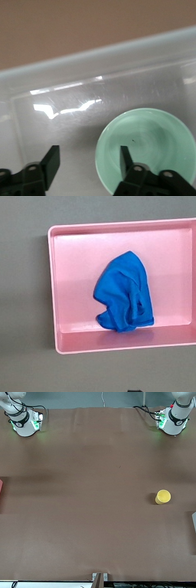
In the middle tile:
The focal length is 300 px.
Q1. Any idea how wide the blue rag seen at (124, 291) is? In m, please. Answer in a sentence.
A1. To grasp the blue rag seen at (124, 291), the gripper must open about 0.115m.

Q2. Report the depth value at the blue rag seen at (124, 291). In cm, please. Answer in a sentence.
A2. The blue rag seen at (124, 291) appears at a camera distance of 62.1cm.

